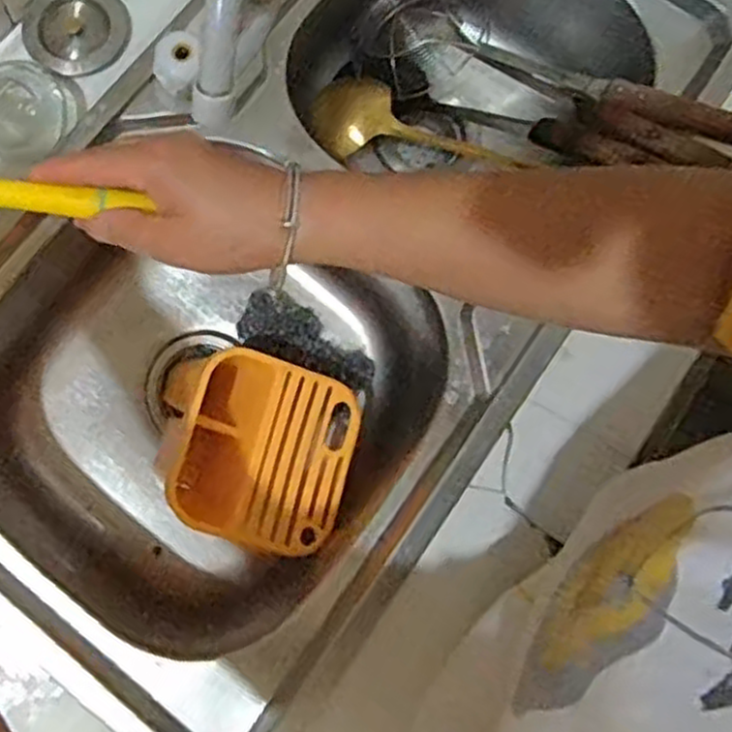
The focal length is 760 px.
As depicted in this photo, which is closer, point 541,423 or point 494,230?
point 494,230

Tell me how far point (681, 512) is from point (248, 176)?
232mm

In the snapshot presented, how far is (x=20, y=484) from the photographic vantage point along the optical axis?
0.651 m

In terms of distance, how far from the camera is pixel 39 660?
530 mm

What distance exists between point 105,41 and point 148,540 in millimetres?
449

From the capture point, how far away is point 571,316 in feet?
1.297

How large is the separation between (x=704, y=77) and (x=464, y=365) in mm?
350

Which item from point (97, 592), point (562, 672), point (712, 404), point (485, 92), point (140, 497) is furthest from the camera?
point (485, 92)

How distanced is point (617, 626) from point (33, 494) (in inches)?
20.21

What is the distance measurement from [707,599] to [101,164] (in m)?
0.306

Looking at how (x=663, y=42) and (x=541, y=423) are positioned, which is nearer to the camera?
(x=541, y=423)

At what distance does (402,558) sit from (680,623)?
1.002 ft

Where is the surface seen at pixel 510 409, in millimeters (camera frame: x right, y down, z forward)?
(102, 27, 606)

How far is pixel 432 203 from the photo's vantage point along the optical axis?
37.4 cm

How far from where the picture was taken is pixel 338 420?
2.181 feet

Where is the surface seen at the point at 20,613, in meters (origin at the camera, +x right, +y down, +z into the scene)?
(-0.240, 0.170, 0.531)

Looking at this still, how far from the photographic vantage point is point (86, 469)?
2.321 ft

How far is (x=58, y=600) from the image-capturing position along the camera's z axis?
546mm

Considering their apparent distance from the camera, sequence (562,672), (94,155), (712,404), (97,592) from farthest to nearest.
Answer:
(97,592), (712,404), (94,155), (562,672)

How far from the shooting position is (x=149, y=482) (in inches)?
28.66

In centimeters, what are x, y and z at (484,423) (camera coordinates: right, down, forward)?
(8.3, 3.9, 60.9)

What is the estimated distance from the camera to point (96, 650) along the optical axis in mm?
546

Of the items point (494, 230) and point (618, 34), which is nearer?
point (494, 230)
